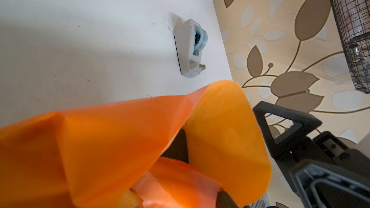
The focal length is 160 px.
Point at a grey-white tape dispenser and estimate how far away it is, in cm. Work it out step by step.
Pixel: (189, 48)
Edges: (176, 51), (205, 46)
Apparent size = sqrt((205 - 176)^2 + (51 - 46)^2) = 29 px
True size ≈ 6.7 cm
Depth = focal length * true size / apparent size = 160 * 6.7 / 29 = 37.0 cm
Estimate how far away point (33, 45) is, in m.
0.182
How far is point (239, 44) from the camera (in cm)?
65.2
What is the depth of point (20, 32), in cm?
17.6
